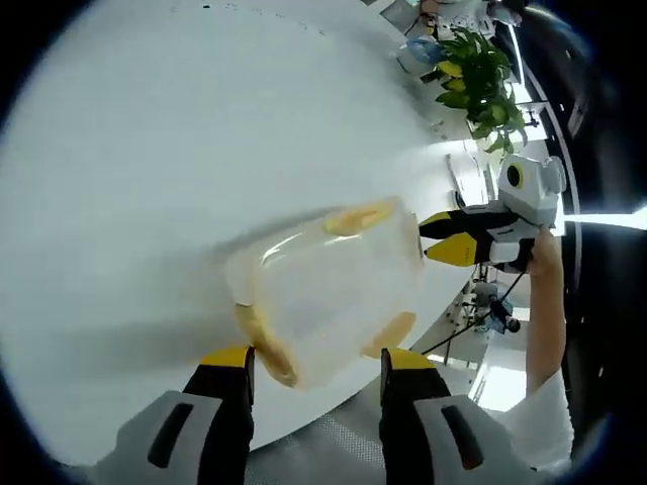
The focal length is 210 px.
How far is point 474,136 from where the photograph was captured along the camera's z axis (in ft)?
1.359

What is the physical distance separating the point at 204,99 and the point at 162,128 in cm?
4.9

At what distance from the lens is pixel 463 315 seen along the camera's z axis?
10.041 ft

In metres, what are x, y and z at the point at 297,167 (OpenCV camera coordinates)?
(-0.024, -0.082, 0.203)

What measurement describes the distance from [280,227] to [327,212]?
0.059 m

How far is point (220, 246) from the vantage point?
0.157 m

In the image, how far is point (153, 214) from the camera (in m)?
0.121

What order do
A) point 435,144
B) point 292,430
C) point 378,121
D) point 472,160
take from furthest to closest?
point 472,160 > point 435,144 > point 378,121 > point 292,430

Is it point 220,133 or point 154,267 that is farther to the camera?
point 220,133

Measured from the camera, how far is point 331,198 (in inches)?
9.04

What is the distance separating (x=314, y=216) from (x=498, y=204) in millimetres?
230

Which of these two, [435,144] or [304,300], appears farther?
[435,144]

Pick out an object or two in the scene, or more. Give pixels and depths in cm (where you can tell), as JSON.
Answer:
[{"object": "potted green plant", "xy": [473, 73]}, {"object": "white table", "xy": [152, 152], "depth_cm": 11.5}, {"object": "clear plastic food container", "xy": [329, 283]}]

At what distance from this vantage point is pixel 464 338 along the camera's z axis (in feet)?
8.931

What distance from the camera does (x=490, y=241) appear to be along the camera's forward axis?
0.153 metres

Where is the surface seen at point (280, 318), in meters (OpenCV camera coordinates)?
(-0.036, 0.061, 0.181)

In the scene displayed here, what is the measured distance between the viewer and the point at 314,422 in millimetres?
236

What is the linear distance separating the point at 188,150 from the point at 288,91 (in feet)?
0.444
